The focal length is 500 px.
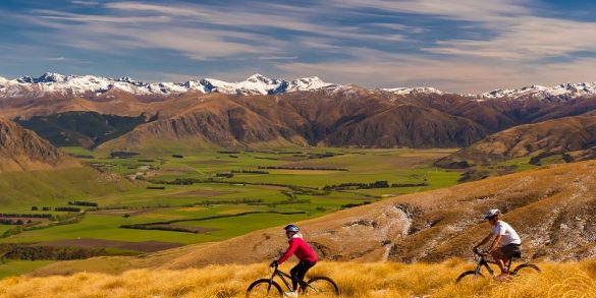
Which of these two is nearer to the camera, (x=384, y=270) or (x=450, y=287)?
(x=450, y=287)

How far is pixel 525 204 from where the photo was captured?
70848 mm

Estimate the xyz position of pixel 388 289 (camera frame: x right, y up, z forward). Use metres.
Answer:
(2.94, -4.53, 15.80)

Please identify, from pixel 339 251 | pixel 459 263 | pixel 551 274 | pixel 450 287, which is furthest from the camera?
pixel 339 251

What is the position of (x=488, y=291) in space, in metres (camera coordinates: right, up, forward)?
(5.12, -3.83, 12.92)

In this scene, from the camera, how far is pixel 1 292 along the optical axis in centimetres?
2016

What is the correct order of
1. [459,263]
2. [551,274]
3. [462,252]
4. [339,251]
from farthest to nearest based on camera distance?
[339,251] > [462,252] > [459,263] > [551,274]

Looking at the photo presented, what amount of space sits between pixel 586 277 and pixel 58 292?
18.3m

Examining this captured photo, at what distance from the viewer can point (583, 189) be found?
2628 inches

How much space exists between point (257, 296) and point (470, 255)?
47.9 meters

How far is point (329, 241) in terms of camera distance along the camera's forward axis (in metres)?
76.9

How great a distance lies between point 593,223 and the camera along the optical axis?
5788 cm

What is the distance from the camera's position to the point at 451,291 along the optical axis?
45.8ft

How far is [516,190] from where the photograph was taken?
7576cm

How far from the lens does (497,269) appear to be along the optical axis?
1866 centimetres

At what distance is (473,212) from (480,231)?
9.72 metres

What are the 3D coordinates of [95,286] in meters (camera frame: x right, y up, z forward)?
(-7.66, -5.30, 19.89)

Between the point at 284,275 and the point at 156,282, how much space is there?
6.56 m

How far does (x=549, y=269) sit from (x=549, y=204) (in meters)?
58.1

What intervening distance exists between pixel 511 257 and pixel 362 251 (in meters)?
58.9

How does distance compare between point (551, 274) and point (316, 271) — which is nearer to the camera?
point (551, 274)

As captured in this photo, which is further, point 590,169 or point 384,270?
point 590,169

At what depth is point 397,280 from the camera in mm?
16785
